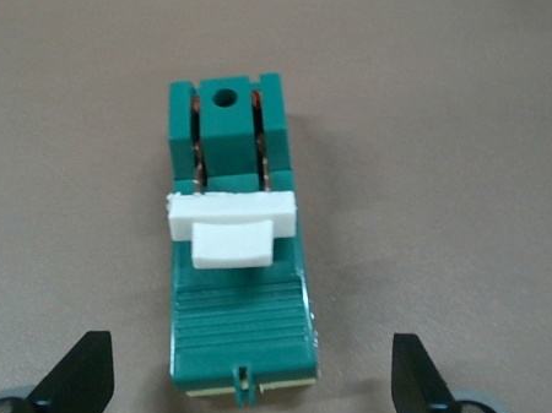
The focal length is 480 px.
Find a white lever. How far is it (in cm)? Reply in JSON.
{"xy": [232, 226], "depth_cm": 13.8}
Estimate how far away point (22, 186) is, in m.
0.203
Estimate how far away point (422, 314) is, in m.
0.170
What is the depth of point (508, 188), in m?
0.197
